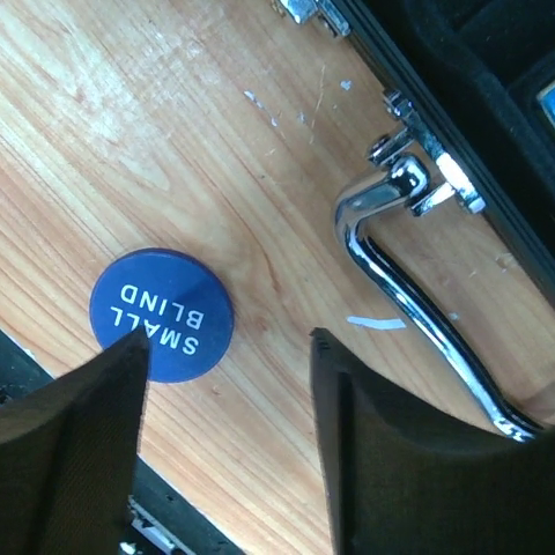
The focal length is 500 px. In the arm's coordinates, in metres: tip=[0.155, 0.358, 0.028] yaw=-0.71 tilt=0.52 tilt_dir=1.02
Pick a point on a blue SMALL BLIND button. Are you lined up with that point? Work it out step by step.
Blue SMALL BLIND button: pixel (160, 291)
Going straight down, the gripper lands at: (237, 322)
Gap right in the image ≈ -0.026 m
Gap up in the image ≈ 0.010 m
Image right, in the arm's axes = (cos(yaw), sin(yaw)) = (cos(-0.71), sin(-0.71)) = (0.758, -0.652)
Image up, in the arm's axes = (-sin(yaw), cos(yaw)) = (0.652, 0.758)
Move = gap right × image right + gap up × image up = -0.026 × (0.758, -0.652) + 0.010 × (0.652, 0.758) = (-0.013, 0.025) m
New position = tip + move = (0.155, 0.358) + (-0.013, 0.025) = (0.142, 0.383) m
Length of the move = √((-0.013)² + 0.025²) = 0.028 m
Lined up (within 0.02 m)? 0.028 ≥ 0.02, so no
